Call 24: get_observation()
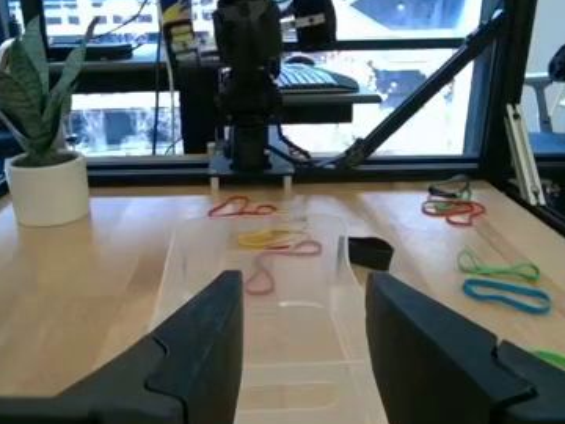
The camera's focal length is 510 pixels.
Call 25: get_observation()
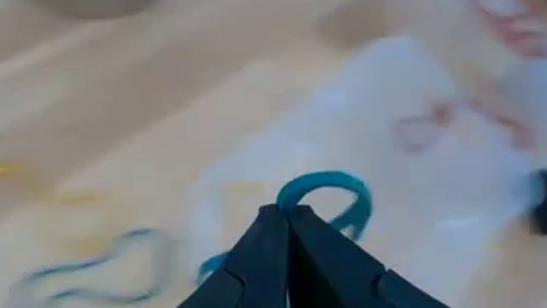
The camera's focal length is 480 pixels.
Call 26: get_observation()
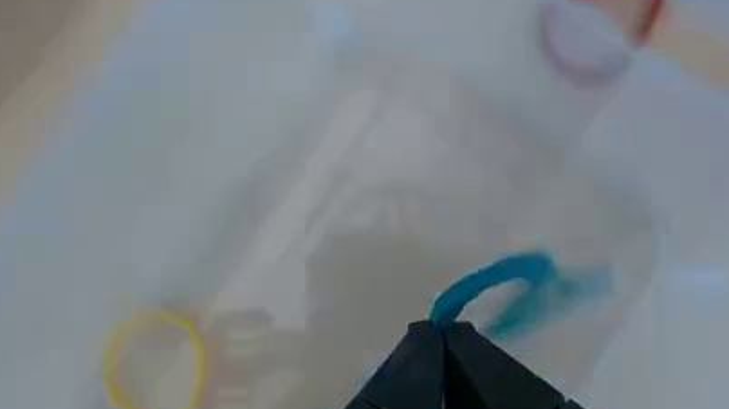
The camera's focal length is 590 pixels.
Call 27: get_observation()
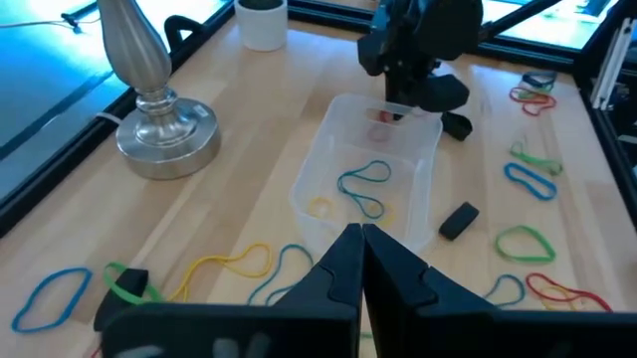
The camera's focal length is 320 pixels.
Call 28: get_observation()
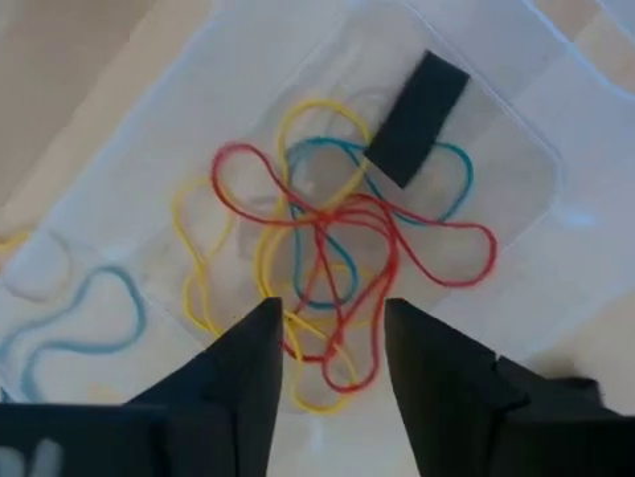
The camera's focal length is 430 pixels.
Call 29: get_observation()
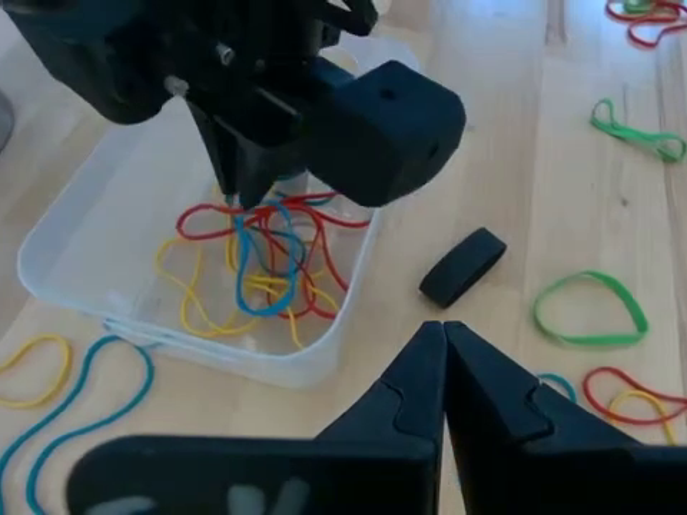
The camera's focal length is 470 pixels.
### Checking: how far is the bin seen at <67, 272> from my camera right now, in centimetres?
29.2 cm.

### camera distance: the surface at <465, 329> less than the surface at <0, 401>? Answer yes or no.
Yes.

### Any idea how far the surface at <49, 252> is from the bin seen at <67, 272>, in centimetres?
2.1 cm.

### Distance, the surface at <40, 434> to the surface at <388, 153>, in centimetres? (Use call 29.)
22.7 cm.

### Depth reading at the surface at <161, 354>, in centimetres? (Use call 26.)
16.3 cm.

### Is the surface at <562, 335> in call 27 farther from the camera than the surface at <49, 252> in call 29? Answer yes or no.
No.

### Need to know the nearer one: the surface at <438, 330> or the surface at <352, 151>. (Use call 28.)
The surface at <438, 330>.

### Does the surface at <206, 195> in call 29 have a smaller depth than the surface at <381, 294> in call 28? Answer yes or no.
No.

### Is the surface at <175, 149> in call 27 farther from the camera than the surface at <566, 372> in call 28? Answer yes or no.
Yes.

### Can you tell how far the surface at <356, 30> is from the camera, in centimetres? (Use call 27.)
69.2 cm.

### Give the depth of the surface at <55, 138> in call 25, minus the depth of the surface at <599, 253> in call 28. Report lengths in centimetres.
10.7 cm.

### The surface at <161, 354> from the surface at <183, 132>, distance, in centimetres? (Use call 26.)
6.4 cm.

